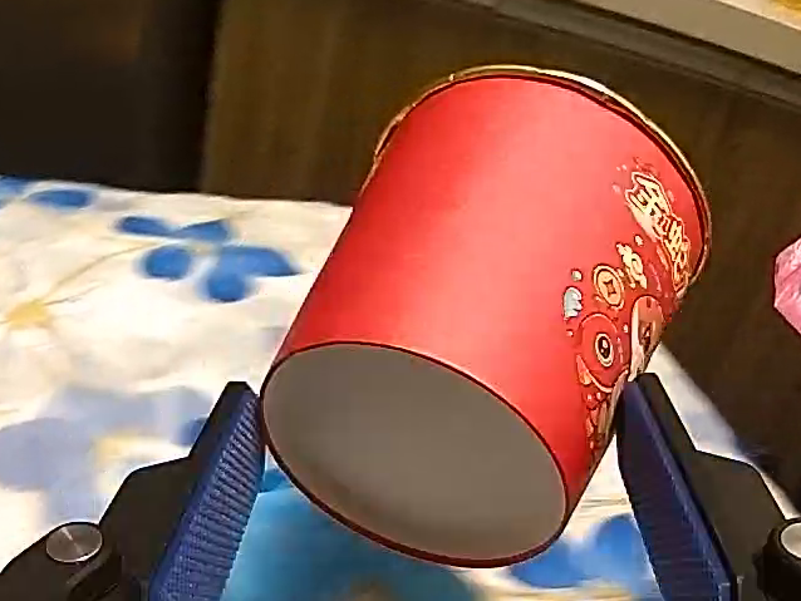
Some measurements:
The breadth of the red paper cup is about 5.0 cm.
The red paper cup sits 11.4 cm from the camera.
